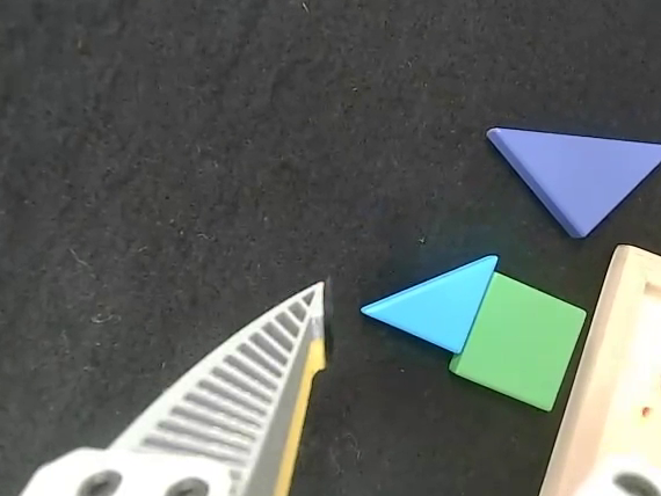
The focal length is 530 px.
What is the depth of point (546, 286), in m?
0.18
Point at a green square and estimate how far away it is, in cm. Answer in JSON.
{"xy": [518, 347], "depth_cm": 16.7}
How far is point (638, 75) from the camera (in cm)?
18.6
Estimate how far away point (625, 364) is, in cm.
18.0
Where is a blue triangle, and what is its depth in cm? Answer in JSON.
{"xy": [581, 177], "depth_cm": 17.4}
